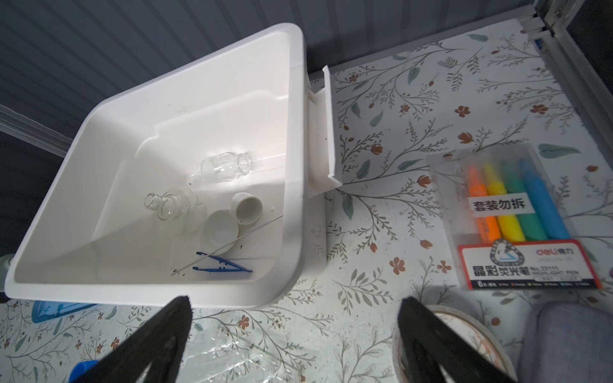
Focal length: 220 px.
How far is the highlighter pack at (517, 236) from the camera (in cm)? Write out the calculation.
True size ≈ 14.2 cm
Opposite edges: (493, 146), (531, 288)
Size in the image = √((531 - 493)² + (288 - 146)²) = 147 px
Depth = focal length × true size / size in the image = 220 × 14.2 / 147 = 21.3 cm
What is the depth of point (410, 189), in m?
0.274
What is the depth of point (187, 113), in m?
0.311
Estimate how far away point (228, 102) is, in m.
0.292
